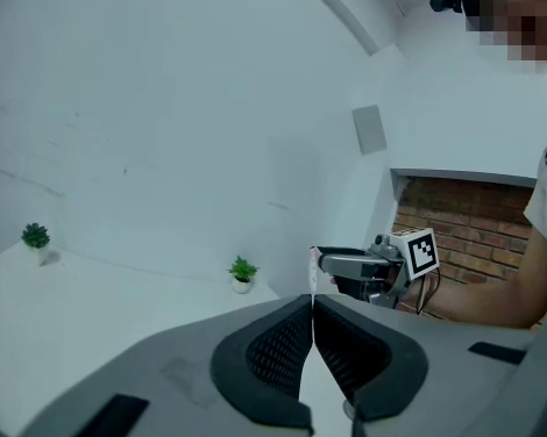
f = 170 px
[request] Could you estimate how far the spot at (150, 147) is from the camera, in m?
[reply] 0.408 m
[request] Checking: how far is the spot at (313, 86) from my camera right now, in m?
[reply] 0.583 m
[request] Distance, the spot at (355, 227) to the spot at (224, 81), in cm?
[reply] 74.4 cm
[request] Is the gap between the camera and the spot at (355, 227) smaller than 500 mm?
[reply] no
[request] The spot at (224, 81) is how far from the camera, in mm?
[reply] 446 mm
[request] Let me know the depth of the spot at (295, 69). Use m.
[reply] 0.532 m
